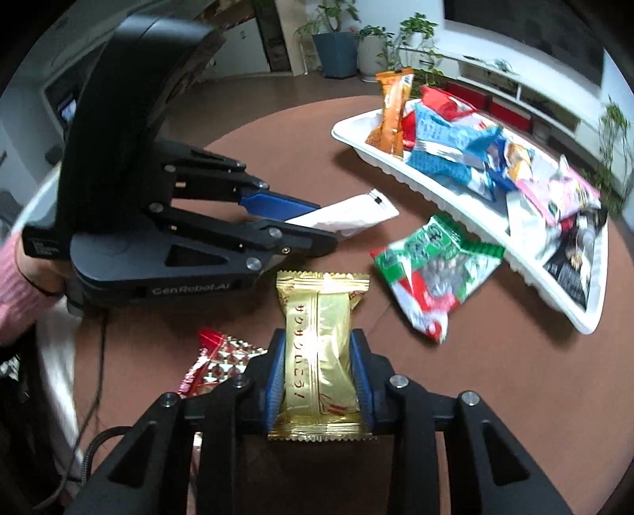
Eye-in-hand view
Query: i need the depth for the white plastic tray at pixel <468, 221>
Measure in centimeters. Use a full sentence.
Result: The range from the camera to the white plastic tray at pixel <468, 221> is 12.6 centimeters.
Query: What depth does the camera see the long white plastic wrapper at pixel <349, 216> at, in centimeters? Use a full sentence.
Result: The range from the camera to the long white plastic wrapper at pixel <349, 216> is 13.9 centimeters.
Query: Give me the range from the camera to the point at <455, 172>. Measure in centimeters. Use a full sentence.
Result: The z-distance from the camera to the point at <455, 172> is 14.9 centimeters.
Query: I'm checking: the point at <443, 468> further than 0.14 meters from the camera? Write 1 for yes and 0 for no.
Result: 0
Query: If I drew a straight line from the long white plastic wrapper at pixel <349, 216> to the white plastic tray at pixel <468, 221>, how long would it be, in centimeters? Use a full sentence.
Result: The long white plastic wrapper at pixel <349, 216> and the white plastic tray at pixel <468, 221> sit about 7.5 centimeters from each other.
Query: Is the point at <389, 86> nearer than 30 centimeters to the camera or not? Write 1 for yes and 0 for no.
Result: 1
